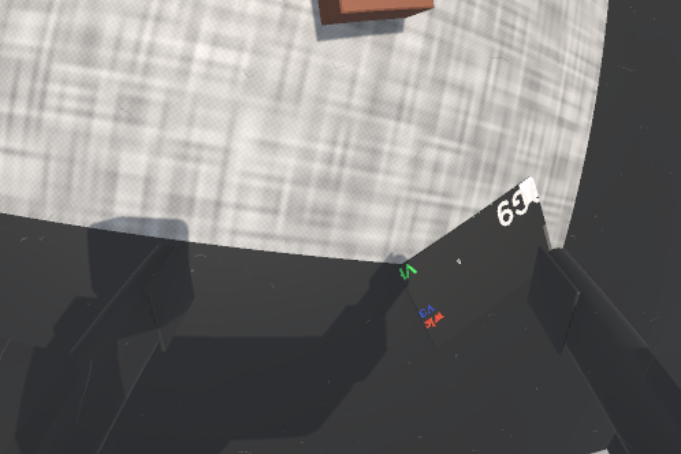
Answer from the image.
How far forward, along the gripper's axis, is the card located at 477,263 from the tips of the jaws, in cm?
9

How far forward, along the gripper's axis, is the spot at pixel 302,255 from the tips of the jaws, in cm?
6

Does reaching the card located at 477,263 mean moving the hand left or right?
right

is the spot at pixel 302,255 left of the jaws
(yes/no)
yes

